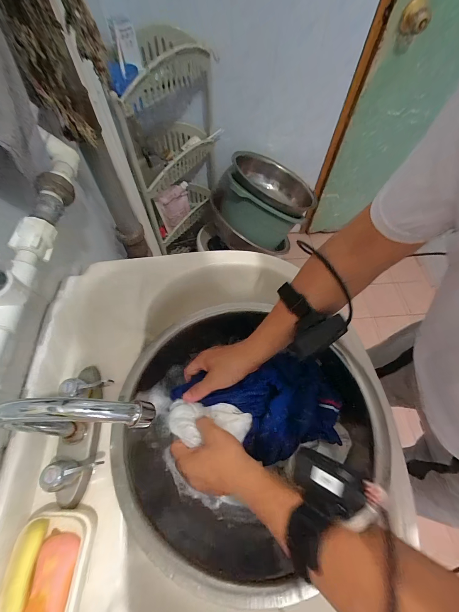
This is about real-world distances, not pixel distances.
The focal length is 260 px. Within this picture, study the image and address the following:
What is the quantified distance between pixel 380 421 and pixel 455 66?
1.36m

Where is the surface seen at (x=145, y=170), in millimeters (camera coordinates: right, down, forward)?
(-292, -473, 908)

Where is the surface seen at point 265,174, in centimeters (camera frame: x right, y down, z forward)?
(16.5, -60.7, 119.9)

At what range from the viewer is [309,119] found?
1295 millimetres

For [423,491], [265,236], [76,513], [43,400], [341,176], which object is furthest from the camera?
[341,176]

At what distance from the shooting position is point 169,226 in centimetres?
123.5

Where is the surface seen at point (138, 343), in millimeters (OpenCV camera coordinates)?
(-175, 72, 500)

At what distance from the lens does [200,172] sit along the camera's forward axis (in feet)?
4.13

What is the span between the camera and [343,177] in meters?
1.31

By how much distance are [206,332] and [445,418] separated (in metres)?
0.36

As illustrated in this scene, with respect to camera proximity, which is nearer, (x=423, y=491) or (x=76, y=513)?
(x=76, y=513)

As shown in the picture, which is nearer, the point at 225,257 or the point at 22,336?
the point at 22,336

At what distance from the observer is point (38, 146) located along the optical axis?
344 millimetres

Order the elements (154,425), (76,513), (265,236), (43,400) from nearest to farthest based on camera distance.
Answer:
(43,400) → (76,513) → (154,425) → (265,236)

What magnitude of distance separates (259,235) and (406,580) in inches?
40.19

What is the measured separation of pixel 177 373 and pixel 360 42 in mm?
1539

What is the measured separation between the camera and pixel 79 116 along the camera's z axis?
0.42m

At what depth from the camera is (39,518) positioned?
0.30m

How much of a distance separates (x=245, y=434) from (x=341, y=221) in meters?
1.53

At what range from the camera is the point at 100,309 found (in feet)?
1.55

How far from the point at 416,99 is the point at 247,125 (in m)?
0.68

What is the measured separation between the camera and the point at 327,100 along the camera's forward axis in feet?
4.09

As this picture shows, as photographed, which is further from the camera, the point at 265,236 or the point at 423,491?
the point at 265,236
